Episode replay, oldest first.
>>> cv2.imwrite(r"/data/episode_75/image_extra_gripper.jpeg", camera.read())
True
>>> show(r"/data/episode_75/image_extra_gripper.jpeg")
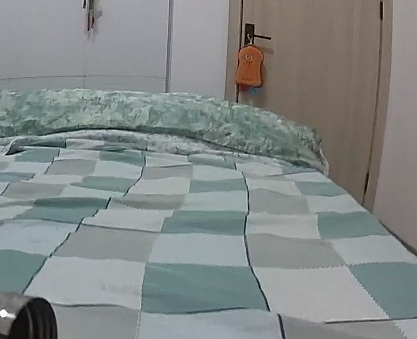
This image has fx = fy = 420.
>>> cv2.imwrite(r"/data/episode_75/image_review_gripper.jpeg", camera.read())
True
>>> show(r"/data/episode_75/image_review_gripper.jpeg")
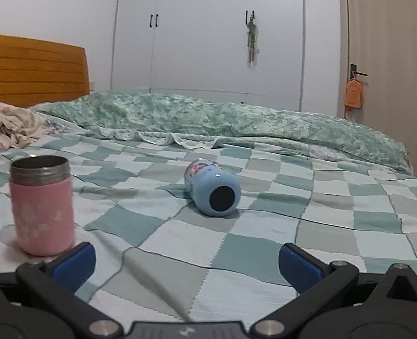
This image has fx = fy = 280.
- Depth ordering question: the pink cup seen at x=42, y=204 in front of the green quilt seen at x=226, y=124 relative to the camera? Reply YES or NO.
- YES
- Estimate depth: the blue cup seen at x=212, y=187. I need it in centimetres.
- I'd estimate 45.7 cm.
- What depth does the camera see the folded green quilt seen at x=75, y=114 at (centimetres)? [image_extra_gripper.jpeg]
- Its depth is about 109.2 cm.
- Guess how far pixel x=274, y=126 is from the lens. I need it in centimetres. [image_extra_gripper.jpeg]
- About 118.5 cm from the camera.
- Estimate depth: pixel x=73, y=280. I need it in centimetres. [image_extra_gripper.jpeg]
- About 34.8 cm.
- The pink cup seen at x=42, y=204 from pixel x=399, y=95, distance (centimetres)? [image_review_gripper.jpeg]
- Estimated: 240.5 cm.
